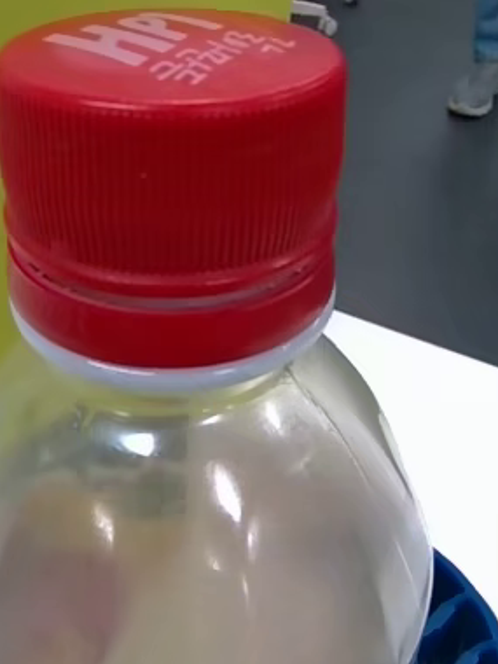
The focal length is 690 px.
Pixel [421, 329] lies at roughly 1.40 m from the camera.
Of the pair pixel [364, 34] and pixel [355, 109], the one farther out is pixel [364, 34].
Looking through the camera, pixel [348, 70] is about 2.22 m away.
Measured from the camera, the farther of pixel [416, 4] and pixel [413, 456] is pixel [416, 4].
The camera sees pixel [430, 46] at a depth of 2.35 m.
